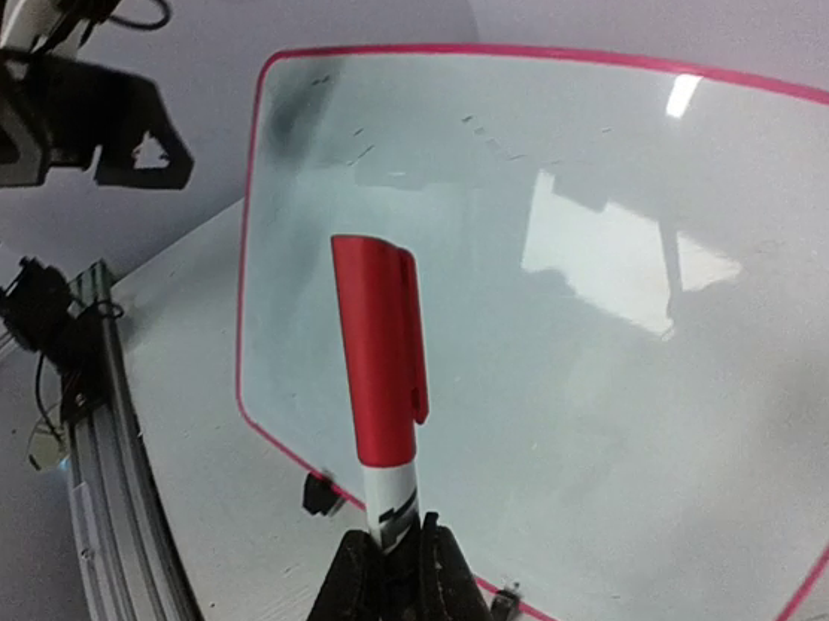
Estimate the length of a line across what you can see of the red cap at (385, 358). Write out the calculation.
Actual size ≈ 3.9 cm
Edge pixels: (371, 239), (399, 465)
Apparent size = √((399 - 371)² + (465 - 239)²) = 228 px
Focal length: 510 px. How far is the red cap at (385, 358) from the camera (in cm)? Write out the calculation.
Depth = focal length · actual size / apparent size = 510 · 3.9 / 228 = 8.7 cm
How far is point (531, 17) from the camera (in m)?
0.70
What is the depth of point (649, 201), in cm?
18.9
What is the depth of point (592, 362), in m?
0.22
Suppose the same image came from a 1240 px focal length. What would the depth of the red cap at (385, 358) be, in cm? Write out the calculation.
Depth = focal length · actual size / apparent size = 1240 · 3.9 / 228 = 21.2 cm
